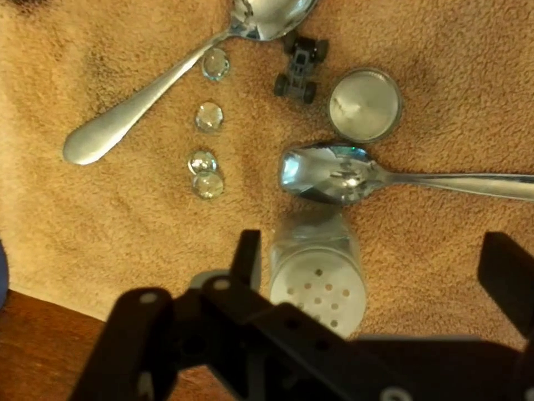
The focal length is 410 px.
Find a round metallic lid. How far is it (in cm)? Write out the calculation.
Position in the image: (365, 106)
Edge pixels: (344, 136), (386, 74)
Span in pixels = sqrt((386 - 344)**2 + (136 - 74)**2) = 75 px
Real span ~ 4.4 cm
Distance = focal length * real span / span in pixels = 410 * 4.4 / 75 = 24.1 cm
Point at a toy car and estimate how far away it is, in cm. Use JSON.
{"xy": [298, 69], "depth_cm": 23.8}
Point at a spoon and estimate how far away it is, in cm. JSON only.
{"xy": [489, 183], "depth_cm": 25.4}
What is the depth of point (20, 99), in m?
0.257
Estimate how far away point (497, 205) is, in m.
0.258
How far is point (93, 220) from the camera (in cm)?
26.9
